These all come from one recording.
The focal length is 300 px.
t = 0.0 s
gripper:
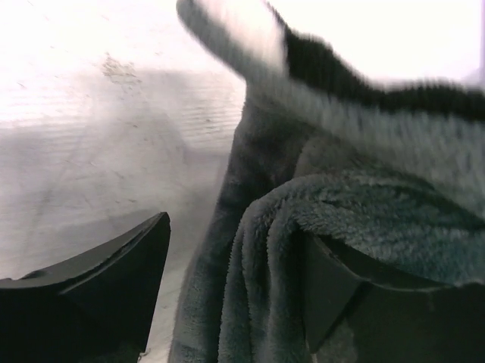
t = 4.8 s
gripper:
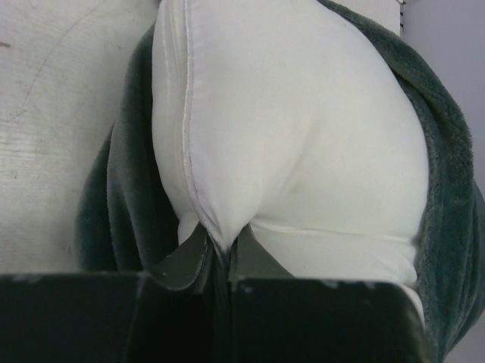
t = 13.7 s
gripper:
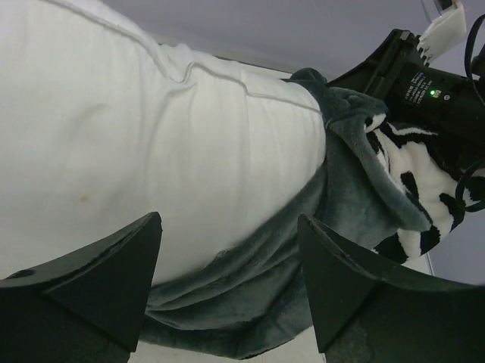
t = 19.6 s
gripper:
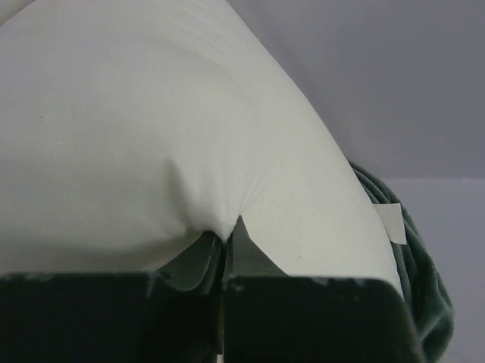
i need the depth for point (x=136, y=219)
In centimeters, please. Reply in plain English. Roughly 12.9 cm.
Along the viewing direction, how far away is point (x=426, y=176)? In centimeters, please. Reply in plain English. 85.8 cm, roughly.
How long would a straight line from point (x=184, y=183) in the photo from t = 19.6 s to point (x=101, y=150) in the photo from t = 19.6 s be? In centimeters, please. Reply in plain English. Estimated: 3.8 cm.
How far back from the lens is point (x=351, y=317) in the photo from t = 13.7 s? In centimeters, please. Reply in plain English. Its depth is about 7.9 cm.
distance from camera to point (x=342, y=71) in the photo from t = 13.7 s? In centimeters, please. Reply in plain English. 70.3 cm, roughly.
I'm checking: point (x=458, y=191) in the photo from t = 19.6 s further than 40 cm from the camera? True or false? True.
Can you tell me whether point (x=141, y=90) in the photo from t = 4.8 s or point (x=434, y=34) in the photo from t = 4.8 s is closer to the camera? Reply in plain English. Point (x=141, y=90) in the photo from t = 4.8 s, I think.
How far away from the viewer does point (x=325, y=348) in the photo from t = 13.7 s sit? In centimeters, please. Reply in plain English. About 10.2 cm from the camera.
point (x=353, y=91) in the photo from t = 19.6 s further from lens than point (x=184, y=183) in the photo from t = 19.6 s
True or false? True.
